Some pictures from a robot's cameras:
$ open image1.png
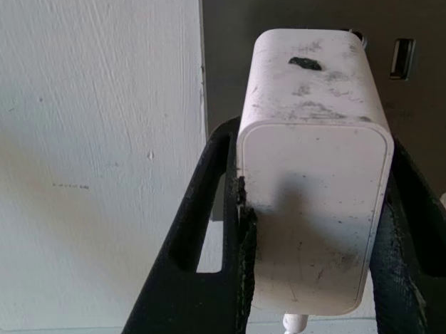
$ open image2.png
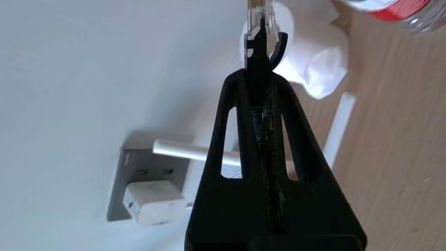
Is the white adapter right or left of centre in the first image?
right

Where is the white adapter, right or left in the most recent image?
left

